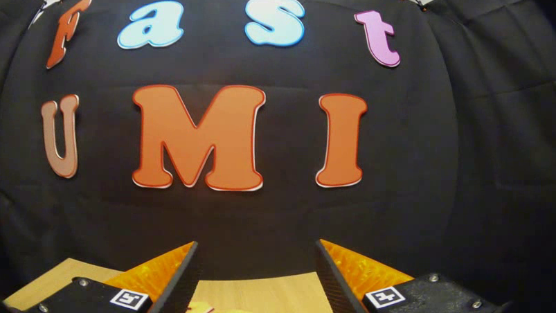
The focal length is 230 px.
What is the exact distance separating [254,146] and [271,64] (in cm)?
25.7

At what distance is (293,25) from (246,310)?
917 mm

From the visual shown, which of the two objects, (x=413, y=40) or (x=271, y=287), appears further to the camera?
(x=413, y=40)

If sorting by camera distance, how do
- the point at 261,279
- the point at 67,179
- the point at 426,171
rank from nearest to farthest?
the point at 67,179 < the point at 261,279 < the point at 426,171

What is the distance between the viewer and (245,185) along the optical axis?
56.3 centimetres

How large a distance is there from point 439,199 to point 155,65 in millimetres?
1173

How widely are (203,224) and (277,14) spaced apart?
0.732 meters

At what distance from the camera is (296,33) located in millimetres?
562

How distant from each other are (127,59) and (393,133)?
2.808ft

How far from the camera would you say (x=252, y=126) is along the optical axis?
0.547m

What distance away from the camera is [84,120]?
438mm

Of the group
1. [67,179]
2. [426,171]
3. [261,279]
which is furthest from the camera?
[426,171]

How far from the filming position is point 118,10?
410 millimetres

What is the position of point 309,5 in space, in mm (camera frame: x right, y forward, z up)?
(121, 568, 560)

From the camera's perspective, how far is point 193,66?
504mm

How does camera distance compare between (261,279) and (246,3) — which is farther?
(261,279)

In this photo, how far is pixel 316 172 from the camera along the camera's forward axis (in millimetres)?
610

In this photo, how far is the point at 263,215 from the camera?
23.39 inches

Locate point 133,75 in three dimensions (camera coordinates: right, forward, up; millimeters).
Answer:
(-383, 464, 247)

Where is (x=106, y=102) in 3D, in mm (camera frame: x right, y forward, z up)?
(-461, 454, 163)

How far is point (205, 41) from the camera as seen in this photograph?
50.6 cm

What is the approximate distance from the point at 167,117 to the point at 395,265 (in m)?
1.056

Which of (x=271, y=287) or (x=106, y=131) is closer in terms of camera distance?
(x=106, y=131)
